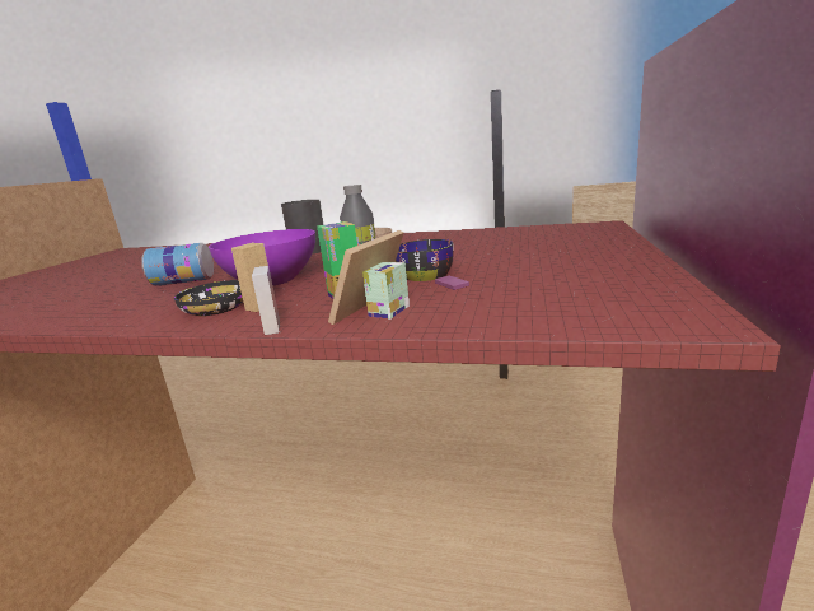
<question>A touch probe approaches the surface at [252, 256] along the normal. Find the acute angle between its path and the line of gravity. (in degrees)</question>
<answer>90°</answer>
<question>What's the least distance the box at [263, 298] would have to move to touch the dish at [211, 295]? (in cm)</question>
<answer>9.0 centimeters</answer>
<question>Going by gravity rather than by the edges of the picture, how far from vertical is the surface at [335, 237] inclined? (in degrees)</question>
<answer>0°</answer>
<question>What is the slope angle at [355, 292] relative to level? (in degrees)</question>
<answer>65°</answer>
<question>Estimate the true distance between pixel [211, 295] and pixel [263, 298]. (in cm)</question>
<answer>23.3 centimeters</answer>
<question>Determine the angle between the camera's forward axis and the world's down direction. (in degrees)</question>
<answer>71°</answer>
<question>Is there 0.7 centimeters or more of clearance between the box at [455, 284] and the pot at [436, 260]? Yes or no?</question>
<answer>Yes</answer>
